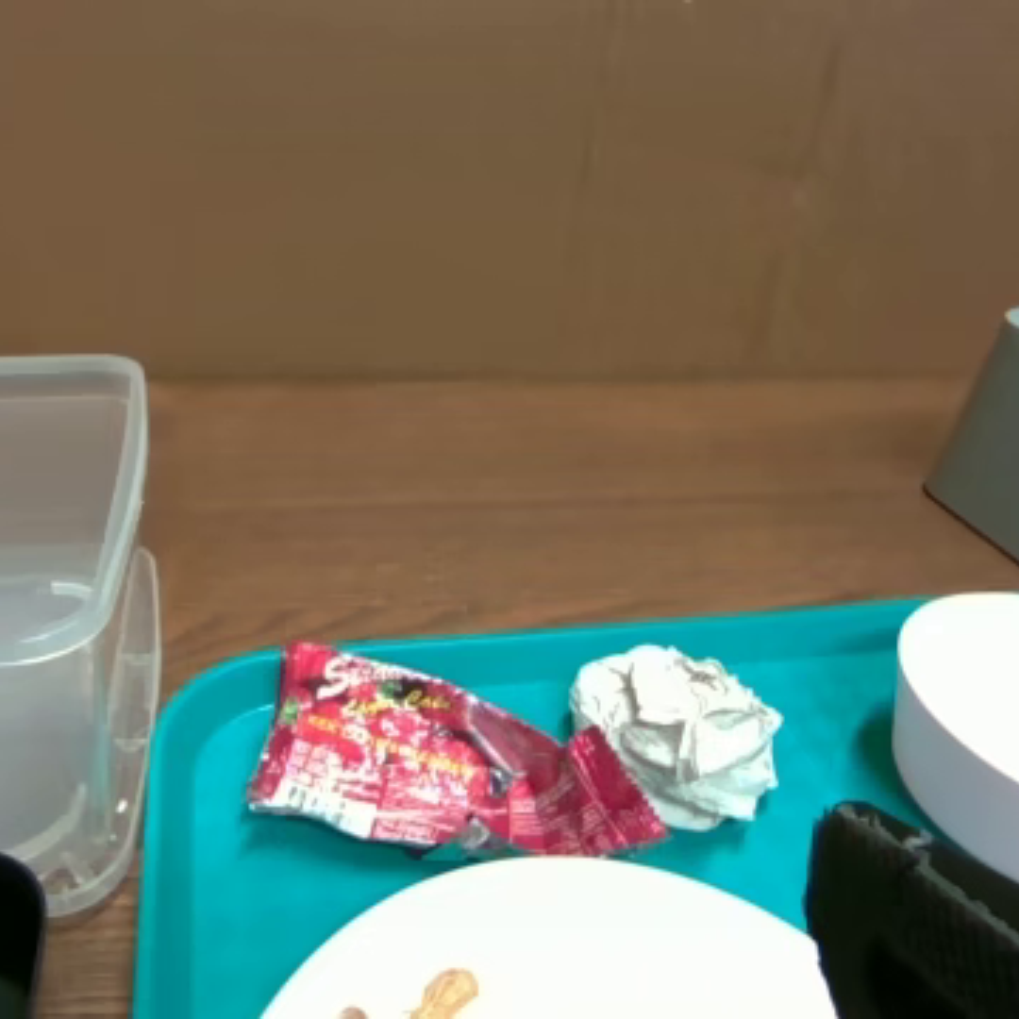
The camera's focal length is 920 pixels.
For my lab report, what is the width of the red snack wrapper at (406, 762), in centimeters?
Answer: I'd estimate 5.0 centimeters.
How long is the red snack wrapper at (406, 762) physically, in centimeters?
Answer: It comes to about 12.6 centimeters.
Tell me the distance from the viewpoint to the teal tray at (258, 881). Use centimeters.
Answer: I'd say 28.2 centimeters.
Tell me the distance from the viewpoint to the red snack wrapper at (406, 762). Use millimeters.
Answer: Roughly 303 millimeters from the viewpoint.
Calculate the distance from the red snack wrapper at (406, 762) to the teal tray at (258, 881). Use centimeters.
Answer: The distance is about 5.9 centimeters.
